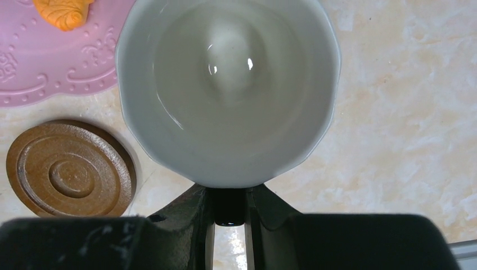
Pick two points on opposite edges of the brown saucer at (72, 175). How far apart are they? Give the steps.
Actual size ≈ 11.0 cm
Edges: (7, 168), (133, 168)
Size in pixels = 133 - 7 = 126 px
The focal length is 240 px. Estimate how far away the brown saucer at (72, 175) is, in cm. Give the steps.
Distance = focal length · actual size / size in pixels = 240 · 11.0 / 126 = 21.0 cm
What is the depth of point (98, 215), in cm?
23.2
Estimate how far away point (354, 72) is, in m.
0.20
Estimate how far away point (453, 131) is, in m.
0.22
